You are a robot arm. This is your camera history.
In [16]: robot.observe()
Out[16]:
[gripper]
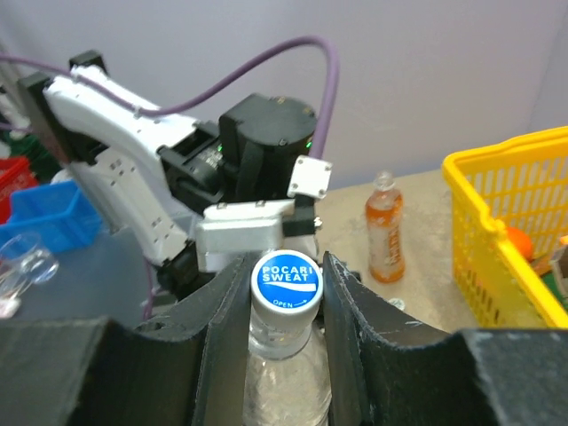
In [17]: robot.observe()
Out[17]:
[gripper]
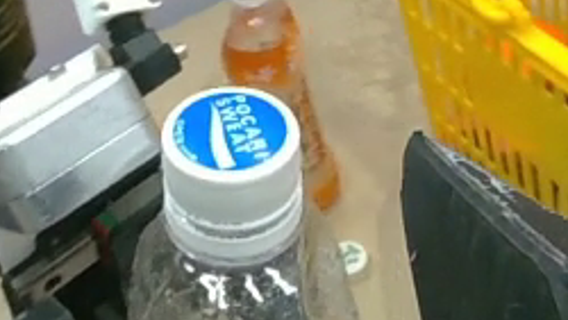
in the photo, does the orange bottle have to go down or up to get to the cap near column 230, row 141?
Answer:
down
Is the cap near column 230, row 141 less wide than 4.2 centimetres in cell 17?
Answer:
Yes.
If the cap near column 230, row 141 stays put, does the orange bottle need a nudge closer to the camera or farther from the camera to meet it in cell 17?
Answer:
closer
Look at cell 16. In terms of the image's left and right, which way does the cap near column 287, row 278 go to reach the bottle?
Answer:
right
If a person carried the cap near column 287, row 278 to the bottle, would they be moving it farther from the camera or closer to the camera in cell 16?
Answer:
farther
